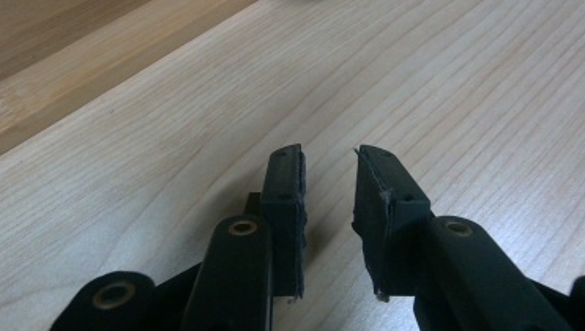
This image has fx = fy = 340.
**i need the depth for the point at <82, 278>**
The camera is 11.6cm from the point at <82, 278>.

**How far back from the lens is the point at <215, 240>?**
Roughly 6.8cm.

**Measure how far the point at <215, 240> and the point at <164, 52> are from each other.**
It comes to 10.9cm.

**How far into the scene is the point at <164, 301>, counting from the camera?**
Close to 6.3cm.

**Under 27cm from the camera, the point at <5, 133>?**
Yes

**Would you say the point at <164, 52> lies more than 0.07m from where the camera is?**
Yes

